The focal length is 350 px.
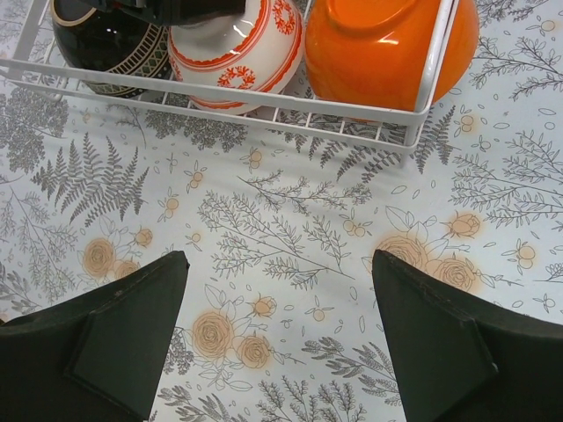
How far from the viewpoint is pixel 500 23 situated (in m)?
0.276

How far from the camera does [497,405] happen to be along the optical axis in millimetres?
67

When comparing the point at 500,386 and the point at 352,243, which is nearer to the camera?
the point at 500,386

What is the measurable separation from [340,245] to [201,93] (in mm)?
158

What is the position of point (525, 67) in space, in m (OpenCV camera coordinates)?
(0.190, -0.115, 0.266)

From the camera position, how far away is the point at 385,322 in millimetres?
132

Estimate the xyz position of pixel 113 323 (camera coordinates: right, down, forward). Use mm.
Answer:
(-43, 28, 87)

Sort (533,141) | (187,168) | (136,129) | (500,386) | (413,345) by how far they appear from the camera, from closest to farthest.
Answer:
(500,386), (413,345), (533,141), (187,168), (136,129)

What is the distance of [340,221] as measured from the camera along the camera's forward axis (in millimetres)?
288

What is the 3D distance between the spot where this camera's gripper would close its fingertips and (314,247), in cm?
14.5

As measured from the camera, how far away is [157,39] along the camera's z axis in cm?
28.1

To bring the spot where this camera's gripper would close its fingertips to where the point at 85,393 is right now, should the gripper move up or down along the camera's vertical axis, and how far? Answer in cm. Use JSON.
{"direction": "down", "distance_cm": 2.0}

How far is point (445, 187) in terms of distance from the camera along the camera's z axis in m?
0.269

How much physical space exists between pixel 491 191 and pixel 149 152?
0.312m

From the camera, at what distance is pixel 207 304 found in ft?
1.017

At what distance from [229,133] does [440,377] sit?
285 mm

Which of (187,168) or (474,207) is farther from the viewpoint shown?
(187,168)

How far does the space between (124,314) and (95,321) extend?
0.014 meters

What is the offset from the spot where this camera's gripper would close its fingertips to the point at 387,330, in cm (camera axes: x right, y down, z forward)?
(4.1, 2.4, -2.0)

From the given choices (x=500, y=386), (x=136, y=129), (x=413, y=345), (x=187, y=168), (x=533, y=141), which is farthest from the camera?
(x=136, y=129)

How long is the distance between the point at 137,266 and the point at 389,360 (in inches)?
9.53

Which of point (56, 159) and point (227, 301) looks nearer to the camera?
point (227, 301)

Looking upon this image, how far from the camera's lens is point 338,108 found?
0.212m

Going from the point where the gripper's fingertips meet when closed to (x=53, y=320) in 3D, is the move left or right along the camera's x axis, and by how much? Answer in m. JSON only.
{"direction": "left", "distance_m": 0.049}

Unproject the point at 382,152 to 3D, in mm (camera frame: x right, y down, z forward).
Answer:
(83, -52, 287)

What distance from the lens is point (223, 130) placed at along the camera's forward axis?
0.332 meters

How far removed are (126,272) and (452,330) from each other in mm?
324
